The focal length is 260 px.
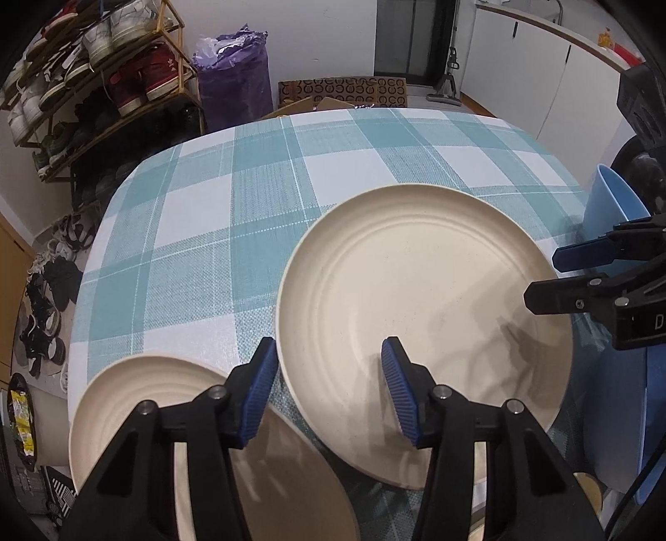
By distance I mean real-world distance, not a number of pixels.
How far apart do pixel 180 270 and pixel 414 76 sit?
1.894 m

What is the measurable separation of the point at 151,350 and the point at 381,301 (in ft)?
0.530

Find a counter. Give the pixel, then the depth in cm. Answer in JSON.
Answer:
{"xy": [266, 174], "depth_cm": 22.5}

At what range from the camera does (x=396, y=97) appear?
80.0cm

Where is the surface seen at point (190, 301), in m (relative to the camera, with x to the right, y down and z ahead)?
(-0.100, 0.018, 0.160)

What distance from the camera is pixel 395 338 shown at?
0.392 ft

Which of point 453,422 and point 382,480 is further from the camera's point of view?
point 382,480

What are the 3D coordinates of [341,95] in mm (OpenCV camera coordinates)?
(36, -651, 755)

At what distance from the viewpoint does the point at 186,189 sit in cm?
22.1

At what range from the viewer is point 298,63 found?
663 millimetres

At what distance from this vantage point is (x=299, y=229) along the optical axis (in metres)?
0.189

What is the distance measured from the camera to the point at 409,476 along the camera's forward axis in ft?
0.305

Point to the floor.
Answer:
(67, 323)

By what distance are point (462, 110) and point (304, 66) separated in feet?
4.129

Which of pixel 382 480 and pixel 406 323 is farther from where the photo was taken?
pixel 406 323

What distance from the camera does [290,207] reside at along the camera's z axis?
20.1cm

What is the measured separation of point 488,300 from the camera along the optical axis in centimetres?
15.4

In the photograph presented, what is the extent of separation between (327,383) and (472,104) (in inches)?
78.88
